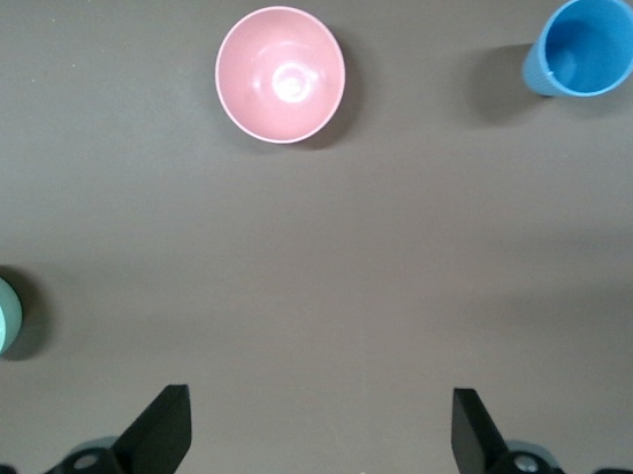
> In the picture, would the pink bowl at pixel (x=279, y=73) be moved right or left to get to the matt pale green bowl at pixel (x=2, y=311)?
Left
> Based on the image, is the pink bowl at pixel (x=279, y=73) less than 30 cm across? Write 1 for yes and 0 for no.
1
> The pink bowl at pixel (x=279, y=73) is the goal: which vertical direction on screen gets the matt pale green bowl at pixel (x=2, y=311) there?
Up
> In the image, is the matt pale green bowl at pixel (x=2, y=311) down or up with respect to the blue cup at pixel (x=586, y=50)?
Down
> Centring the blue cup horizontally in the frame: does it need to travel right or left?
Left
